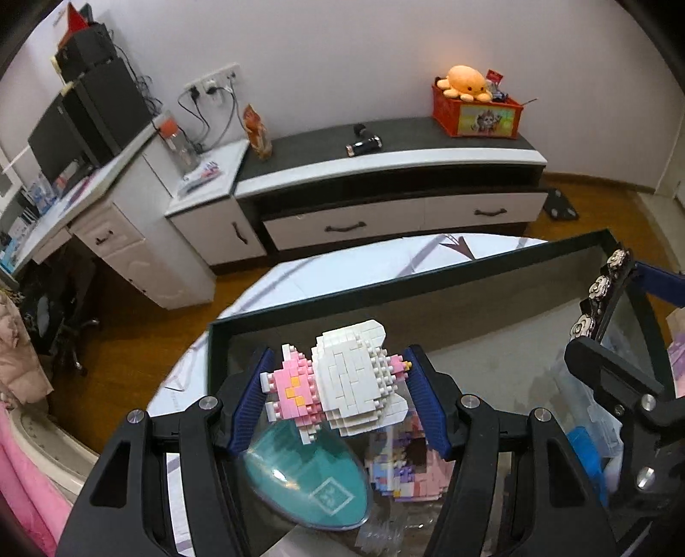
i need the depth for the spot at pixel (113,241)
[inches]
27 inches or so.
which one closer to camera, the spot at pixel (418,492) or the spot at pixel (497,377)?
The closer one is the spot at pixel (418,492).
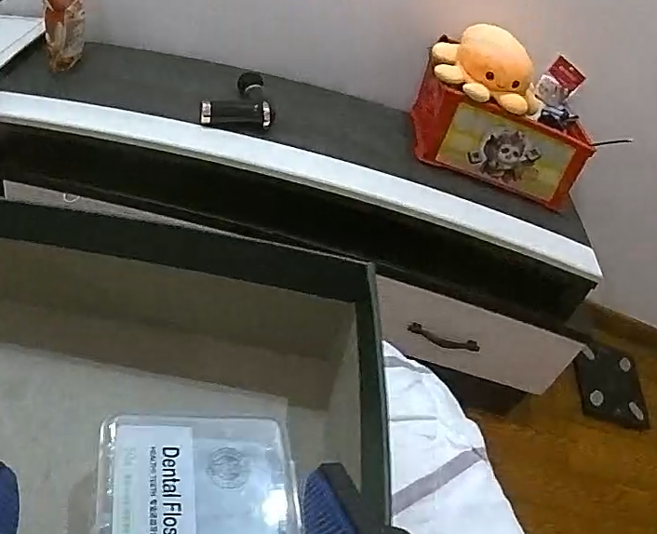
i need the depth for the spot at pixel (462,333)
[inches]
43 inches or so.
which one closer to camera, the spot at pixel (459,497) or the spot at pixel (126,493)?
The closer one is the spot at pixel (126,493).
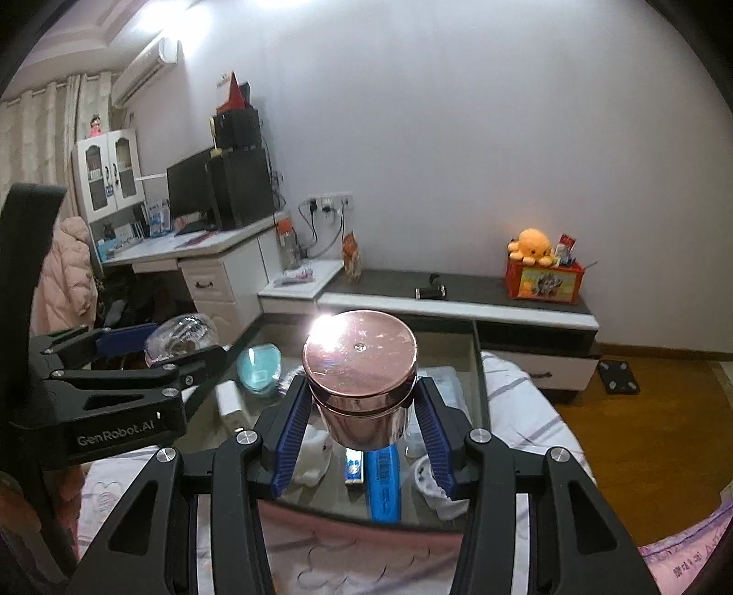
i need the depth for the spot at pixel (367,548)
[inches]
6 inches or so.
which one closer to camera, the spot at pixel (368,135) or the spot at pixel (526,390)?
The closer one is the spot at pixel (526,390).
